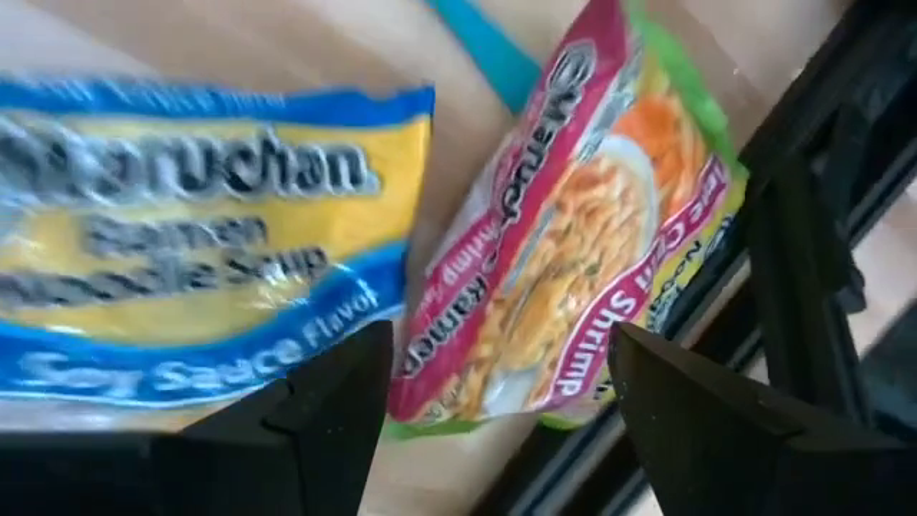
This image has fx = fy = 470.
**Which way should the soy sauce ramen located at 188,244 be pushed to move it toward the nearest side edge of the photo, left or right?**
left

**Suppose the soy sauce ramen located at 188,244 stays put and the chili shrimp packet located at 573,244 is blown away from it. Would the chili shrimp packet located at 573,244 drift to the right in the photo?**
yes

